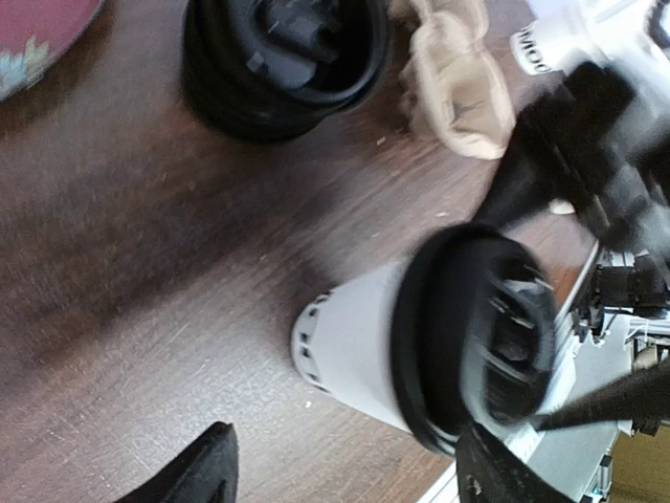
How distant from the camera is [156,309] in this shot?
0.16 metres

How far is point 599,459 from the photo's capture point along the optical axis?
548mm

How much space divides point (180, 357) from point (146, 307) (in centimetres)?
3.2

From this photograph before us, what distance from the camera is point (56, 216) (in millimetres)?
132

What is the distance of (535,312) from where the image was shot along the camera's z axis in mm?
112

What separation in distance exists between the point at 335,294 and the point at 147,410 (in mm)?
119

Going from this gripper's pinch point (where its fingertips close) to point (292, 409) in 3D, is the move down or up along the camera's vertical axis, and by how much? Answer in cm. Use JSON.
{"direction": "down", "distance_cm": 3.5}

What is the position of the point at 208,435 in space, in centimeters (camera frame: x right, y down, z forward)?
(-3.6, 4.6, 8.2)

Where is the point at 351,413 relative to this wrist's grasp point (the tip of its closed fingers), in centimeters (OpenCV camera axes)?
(0.3, 4.7, 12.7)

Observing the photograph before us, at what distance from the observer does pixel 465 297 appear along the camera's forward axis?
98mm

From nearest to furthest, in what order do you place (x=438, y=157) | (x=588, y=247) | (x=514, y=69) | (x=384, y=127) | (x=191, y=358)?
1. (x=191, y=358)
2. (x=384, y=127)
3. (x=438, y=157)
4. (x=514, y=69)
5. (x=588, y=247)

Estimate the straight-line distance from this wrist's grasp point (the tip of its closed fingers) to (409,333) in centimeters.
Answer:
3.8

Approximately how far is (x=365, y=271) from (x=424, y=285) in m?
0.12

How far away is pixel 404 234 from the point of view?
0.25 m

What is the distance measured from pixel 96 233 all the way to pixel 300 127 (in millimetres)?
115

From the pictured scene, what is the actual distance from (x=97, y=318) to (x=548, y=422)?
0.21 meters

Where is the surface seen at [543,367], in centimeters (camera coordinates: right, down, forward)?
(7.3, 3.8, 11.1)

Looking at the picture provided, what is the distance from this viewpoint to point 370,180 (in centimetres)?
23.1

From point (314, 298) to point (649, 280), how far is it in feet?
1.47

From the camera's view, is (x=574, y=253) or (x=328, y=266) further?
(x=574, y=253)

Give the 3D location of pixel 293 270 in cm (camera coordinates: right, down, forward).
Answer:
(-2.9, 0.5, 20.2)

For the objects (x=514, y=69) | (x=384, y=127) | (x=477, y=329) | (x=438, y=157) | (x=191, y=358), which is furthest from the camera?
(x=514, y=69)

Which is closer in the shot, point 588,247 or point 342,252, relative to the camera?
point 342,252

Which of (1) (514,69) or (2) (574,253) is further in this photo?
(2) (574,253)

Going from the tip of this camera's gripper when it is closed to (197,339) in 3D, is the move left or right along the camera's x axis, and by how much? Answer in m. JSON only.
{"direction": "left", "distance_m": 0.078}

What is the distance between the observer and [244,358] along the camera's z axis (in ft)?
0.60

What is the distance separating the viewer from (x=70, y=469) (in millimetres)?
127
